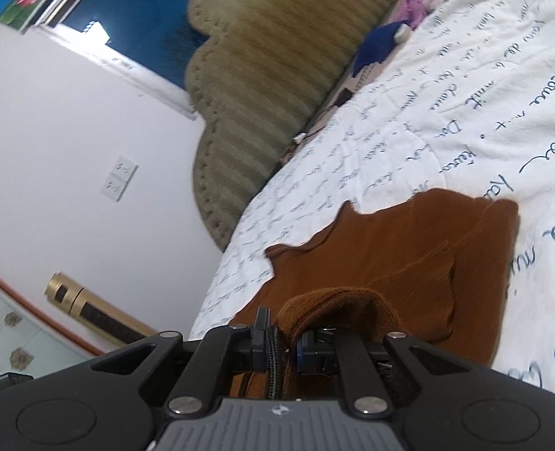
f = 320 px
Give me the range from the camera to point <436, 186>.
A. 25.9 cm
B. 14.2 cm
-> A. 25.9 cm
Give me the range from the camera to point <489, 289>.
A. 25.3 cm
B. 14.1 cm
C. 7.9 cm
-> B. 14.1 cm
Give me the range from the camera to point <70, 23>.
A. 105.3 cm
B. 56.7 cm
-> A. 105.3 cm
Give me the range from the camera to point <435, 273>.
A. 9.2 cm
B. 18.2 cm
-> B. 18.2 cm
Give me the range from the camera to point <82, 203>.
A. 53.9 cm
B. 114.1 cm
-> B. 114.1 cm
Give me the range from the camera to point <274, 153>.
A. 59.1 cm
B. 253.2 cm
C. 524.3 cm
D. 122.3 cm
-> D. 122.3 cm
